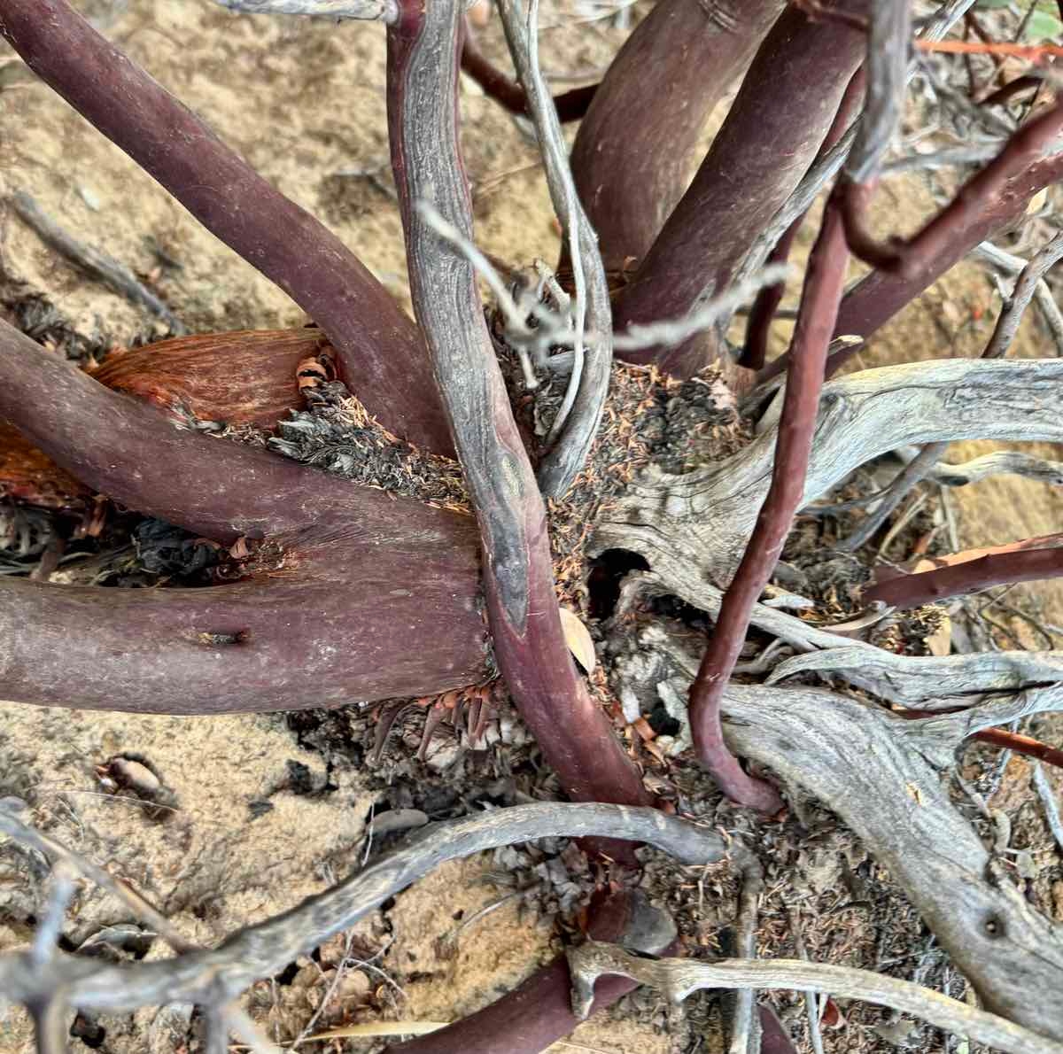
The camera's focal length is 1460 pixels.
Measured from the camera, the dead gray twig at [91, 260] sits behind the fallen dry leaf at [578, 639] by 14 centimeters.
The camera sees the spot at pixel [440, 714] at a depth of 64 centimeters.
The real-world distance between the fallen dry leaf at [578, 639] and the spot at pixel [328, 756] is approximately 15 centimeters.
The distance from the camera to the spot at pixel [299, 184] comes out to 86 centimeters.
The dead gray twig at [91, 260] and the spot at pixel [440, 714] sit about 31 centimeters from each other.
